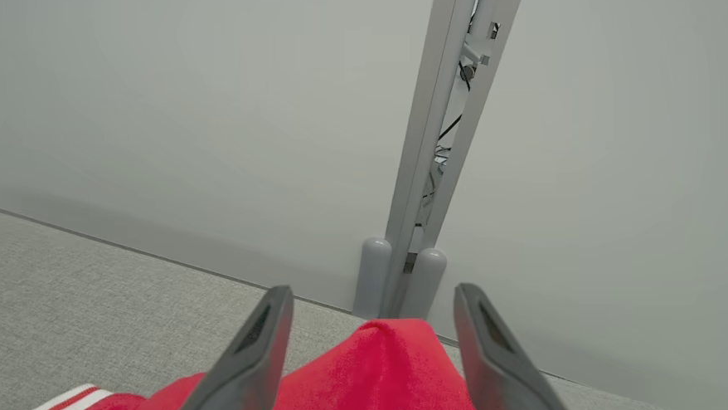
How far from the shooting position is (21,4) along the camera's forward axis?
481 mm

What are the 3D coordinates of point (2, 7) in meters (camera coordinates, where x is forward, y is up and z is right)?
(0.488, 0.229, -0.418)

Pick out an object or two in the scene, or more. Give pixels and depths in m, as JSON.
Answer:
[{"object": "grey post", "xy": [442, 92], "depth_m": 0.415}]

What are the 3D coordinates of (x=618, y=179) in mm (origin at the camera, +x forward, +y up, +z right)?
(408, 25, 252)

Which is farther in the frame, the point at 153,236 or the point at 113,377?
the point at 153,236

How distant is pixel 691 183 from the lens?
38.7 cm

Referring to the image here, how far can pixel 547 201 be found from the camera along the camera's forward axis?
444 mm

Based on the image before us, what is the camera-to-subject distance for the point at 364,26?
0.403 metres

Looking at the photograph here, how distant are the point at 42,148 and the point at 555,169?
65.0 cm

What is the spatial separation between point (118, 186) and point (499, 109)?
1.631ft

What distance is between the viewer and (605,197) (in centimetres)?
42.2

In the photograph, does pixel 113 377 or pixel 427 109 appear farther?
pixel 427 109

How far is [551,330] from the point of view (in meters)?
0.521

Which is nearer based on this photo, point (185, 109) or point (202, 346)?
point (202, 346)

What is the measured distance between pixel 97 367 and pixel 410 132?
0.345m

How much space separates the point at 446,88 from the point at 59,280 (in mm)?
353

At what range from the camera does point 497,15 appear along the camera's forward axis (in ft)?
1.219

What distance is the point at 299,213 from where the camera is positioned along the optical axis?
0.534 m
